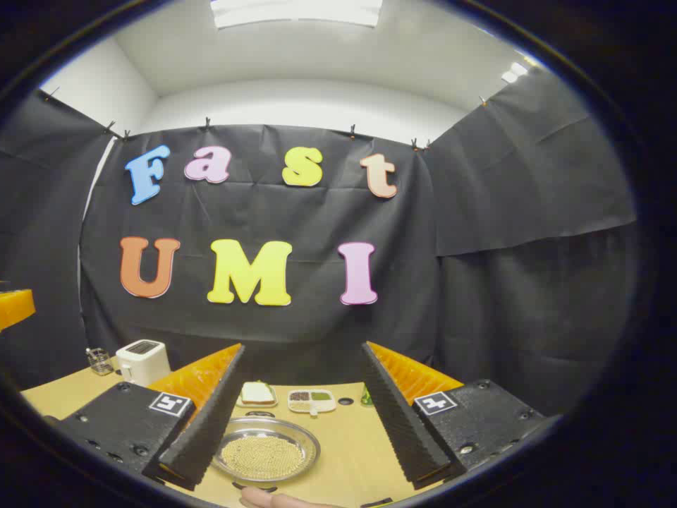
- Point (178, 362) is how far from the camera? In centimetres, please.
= 71
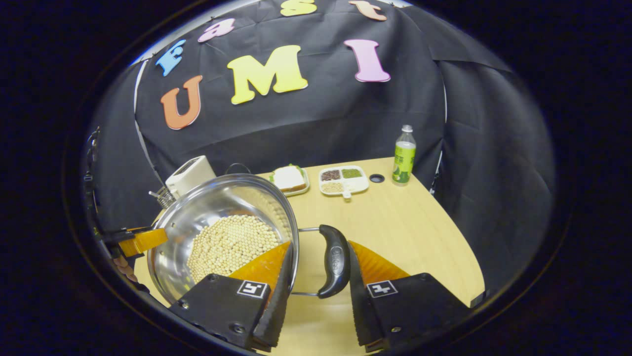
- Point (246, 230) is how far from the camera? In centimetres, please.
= 20
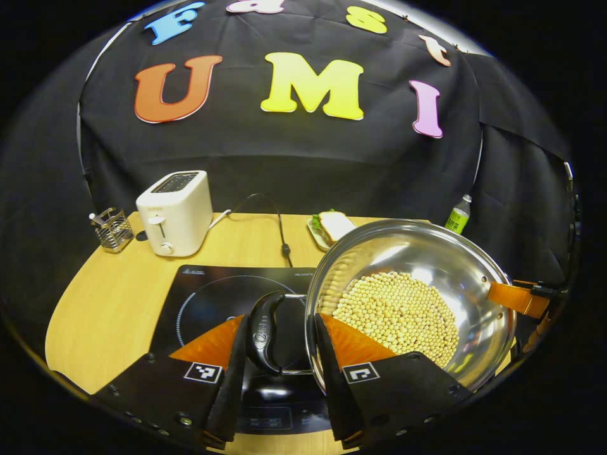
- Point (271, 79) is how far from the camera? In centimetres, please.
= 48
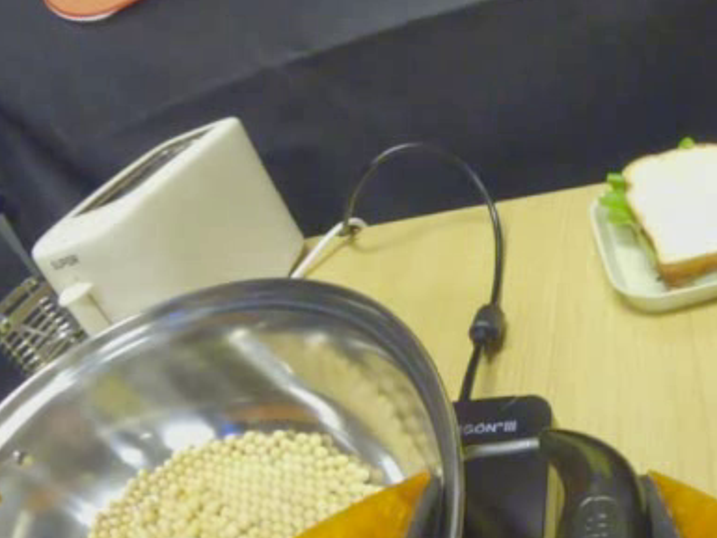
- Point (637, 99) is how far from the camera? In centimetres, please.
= 54
